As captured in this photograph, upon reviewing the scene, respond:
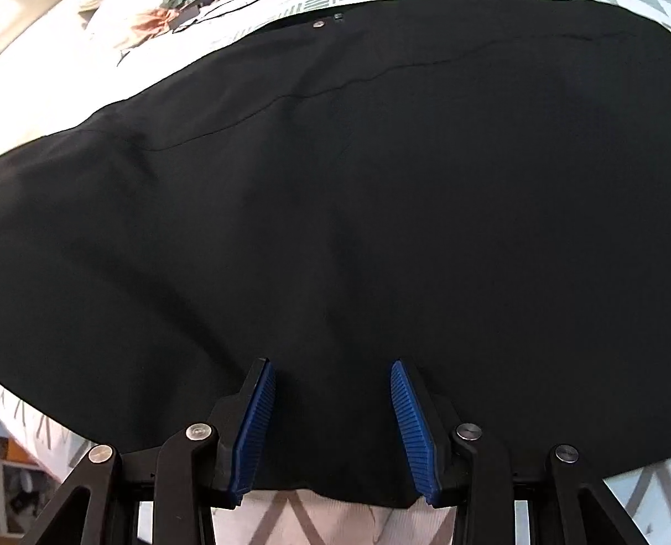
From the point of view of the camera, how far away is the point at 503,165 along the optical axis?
0.140 metres

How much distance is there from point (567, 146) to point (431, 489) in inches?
6.03

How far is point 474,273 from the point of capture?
0.131 m

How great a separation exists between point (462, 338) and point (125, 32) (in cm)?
105.1

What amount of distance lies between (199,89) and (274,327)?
21.4cm

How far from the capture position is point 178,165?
0.212m

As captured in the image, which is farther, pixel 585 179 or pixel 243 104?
pixel 243 104

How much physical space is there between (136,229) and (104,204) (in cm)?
4.3

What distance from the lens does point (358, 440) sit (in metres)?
0.117

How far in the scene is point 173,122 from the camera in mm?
231

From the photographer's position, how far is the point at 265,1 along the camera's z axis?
16.95 inches

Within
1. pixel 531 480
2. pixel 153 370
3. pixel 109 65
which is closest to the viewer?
pixel 531 480

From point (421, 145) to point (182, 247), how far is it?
140 millimetres

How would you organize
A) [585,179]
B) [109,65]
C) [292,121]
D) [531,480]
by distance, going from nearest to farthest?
[531,480], [585,179], [292,121], [109,65]

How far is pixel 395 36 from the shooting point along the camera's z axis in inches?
7.83

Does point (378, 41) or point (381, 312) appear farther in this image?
point (378, 41)

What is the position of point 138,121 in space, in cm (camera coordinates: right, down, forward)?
(-17.3, -13.4, 24.7)

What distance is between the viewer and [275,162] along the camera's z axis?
185 mm

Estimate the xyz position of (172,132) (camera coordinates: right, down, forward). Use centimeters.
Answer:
(-12.3, -10.8, 22.8)

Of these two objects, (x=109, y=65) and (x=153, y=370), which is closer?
(x=153, y=370)

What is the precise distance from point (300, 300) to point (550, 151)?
0.443 ft

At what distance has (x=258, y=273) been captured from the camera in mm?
164

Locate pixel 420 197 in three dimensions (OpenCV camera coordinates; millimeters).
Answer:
(38, -34, 150)
